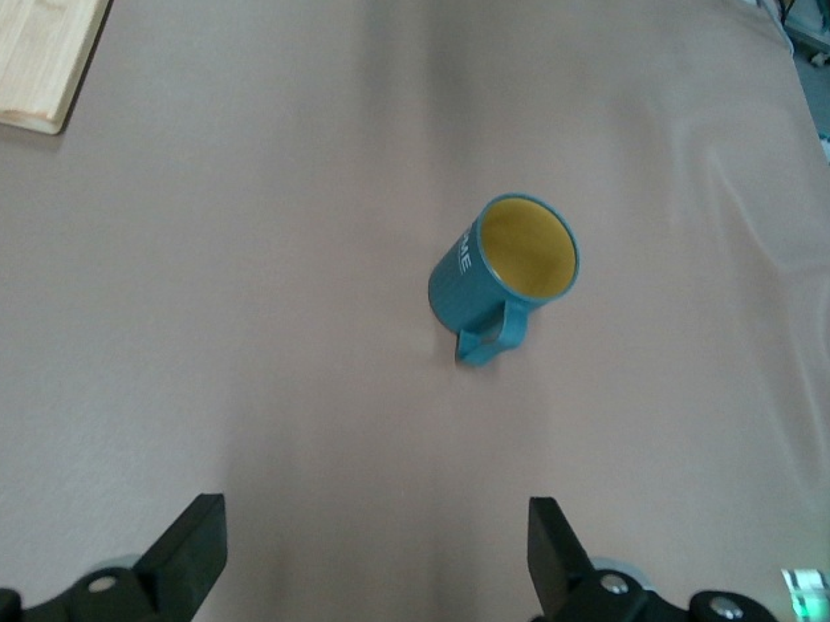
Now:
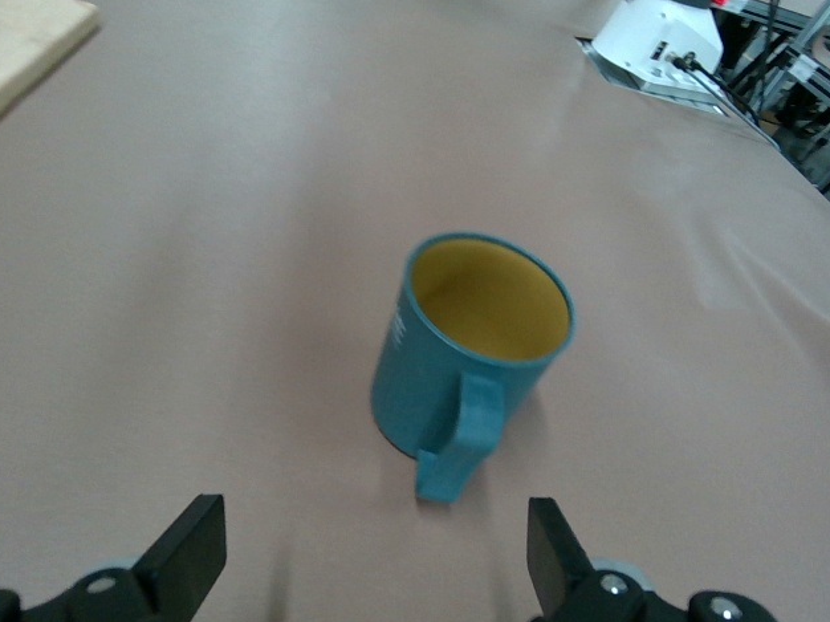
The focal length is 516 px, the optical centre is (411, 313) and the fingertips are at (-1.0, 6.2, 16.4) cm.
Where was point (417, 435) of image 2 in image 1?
[463, 322]
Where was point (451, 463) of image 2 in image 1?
[489, 349]
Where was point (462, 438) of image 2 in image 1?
[501, 339]
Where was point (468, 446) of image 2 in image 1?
[503, 343]
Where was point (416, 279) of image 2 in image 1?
[483, 228]
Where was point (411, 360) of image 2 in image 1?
[472, 283]
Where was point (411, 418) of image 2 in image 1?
[461, 312]
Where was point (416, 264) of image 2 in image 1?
[484, 219]
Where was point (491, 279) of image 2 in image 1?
[529, 226]
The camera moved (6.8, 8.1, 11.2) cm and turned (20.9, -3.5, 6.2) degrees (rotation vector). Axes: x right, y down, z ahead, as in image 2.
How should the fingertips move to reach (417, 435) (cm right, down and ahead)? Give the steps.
In image 1: (463, 322)
Lens distortion: small
Without the rotation = (463, 322) rotated by (-20.9, 3.5, -6.2) degrees = (512, 513)
Shift in x = 512 - 417 = 95 px
Pixels from centre = 512 - 411 = 101 px
Depth = (focal length · move right - pixels from centre · move ahead) / shift = (516 · 6.8 - 101 · 11.2) / 95 = (3508.8 - 1131.2) / 95 = 2377.6 / 95 = 25.0 cm
Right of the camera = (x - centre x) · depth / focal length = (417 - 411) · 25.0 / 516 = 0.3 cm
Down from the camera = (y - centre y) · depth / focal length = (435 - 313) · 25.0 / 516 = 5.9 cm
From the fingertips = (right, down, depth) - fingertips = (0.3, 5.9, 25.0) - (-1.0, 6.2, 16.4) = (1.3, -0.3, 8.6) cm
Would closing now pinch that exact spot? no
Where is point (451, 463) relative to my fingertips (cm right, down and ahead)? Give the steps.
In image 1: (489, 349)
Lens distortion: small
Without the rotation = (489, 349) rotated by (-20.9, 3.5, -6.2) degrees = (546, 542)
Shift in x = 546 - 451 = 95 px
Pixels from centre = 546 - 411 = 135 px
Depth = (focal length · move right - pixels from centre · move ahead) / shift = (516 · 6.8 - 135 · 11.2) / 95 = (3508.8 - 1512) / 95 = 1996.8 / 95 = 21.0 cm
Right of the camera = (x - centre x) · depth / focal length = (451 - 411) · 21.0 / 516 = 1.6 cm
Down from the camera = (y - centre y) · depth / focal length = (463 - 313) · 21.0 / 516 = 6.1 cm
From the fingertips = (right, down, depth) - fingertips = (1.6, 6.1, 21.0) - (-1.0, 6.2, 16.4) = (2.6, -0.1, 4.6) cm
Would closing now pinch that exact spot? no
